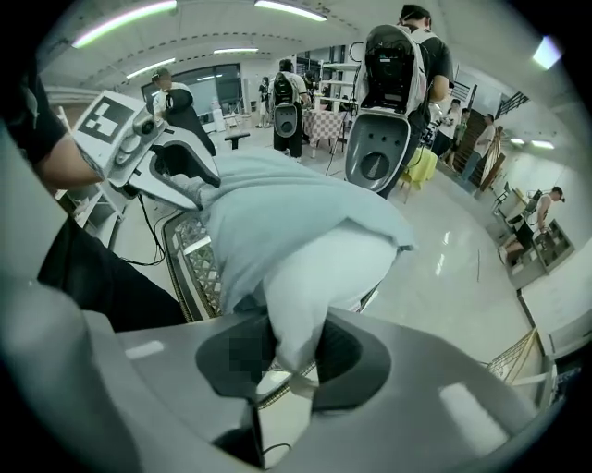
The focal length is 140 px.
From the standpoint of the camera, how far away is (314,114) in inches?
65.38

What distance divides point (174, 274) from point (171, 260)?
58mm

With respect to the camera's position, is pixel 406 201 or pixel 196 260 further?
pixel 406 201

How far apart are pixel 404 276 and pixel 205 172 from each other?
1.413m

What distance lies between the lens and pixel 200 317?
0.262 meters

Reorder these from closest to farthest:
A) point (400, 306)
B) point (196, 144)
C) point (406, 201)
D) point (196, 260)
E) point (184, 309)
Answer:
1. point (196, 144)
2. point (184, 309)
3. point (196, 260)
4. point (400, 306)
5. point (406, 201)

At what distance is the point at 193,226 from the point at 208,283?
22.5 cm

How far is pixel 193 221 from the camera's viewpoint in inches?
16.89

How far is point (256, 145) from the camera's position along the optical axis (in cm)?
266.1

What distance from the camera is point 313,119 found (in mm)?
1722

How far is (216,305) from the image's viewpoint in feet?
0.919

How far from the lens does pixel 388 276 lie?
1.005 meters

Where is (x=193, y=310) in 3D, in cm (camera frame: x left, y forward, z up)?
(24.3, 26.5, -17.6)

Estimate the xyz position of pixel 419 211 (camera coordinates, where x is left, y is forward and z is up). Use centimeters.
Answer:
(-167.2, 150.3, 35.1)

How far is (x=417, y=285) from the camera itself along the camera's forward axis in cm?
93.9

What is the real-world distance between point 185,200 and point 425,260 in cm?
171.4

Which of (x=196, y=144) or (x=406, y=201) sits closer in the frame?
(x=196, y=144)

